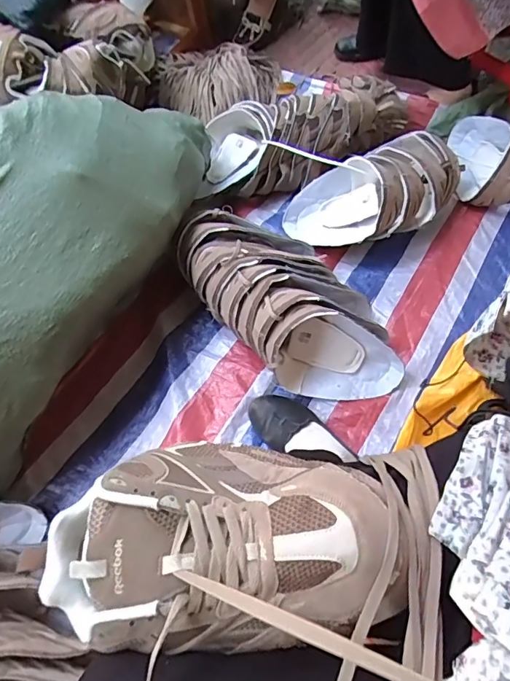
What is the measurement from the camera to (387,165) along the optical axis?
0.887 meters

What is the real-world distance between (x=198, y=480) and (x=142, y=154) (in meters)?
0.600

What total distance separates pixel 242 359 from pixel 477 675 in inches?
25.75

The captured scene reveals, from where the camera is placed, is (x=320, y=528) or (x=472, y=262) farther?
(x=472, y=262)

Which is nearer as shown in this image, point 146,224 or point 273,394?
point 146,224

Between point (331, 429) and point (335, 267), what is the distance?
1.174 feet

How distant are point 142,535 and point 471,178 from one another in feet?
3.426

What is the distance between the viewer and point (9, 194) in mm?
679

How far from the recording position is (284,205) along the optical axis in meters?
1.055

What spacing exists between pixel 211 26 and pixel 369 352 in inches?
43.68

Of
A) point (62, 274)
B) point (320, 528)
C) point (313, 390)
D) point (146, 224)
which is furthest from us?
point (313, 390)

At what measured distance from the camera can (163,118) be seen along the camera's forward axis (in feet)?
2.718

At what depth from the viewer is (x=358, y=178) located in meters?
0.935

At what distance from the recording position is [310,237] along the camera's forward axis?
3.239 ft

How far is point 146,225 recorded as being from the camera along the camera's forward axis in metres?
0.764

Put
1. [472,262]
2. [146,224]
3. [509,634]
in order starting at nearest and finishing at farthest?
[509,634], [146,224], [472,262]

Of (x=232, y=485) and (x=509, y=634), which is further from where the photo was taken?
(x=232, y=485)

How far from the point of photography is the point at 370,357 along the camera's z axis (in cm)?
85.2

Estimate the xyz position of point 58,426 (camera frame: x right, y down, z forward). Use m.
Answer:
(-0.376, 0.163, 0.955)

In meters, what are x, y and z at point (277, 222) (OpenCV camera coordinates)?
(0.052, -0.267, 1.014)

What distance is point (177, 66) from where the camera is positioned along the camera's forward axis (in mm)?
1139

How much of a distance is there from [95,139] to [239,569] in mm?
676

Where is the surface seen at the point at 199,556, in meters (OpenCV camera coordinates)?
(-0.036, 0.146, 0.334)
